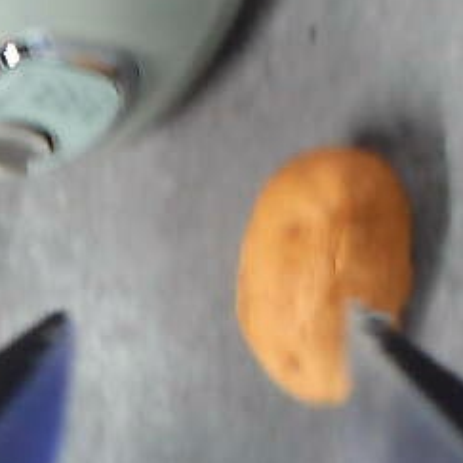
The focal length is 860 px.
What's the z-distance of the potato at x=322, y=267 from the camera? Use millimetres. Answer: Seen from the camera, the potato at x=322, y=267 lies at a depth of 296 millimetres.
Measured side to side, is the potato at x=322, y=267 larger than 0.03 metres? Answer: yes
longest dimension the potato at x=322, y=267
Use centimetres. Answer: The actual length of the potato at x=322, y=267 is close to 9.3 centimetres.
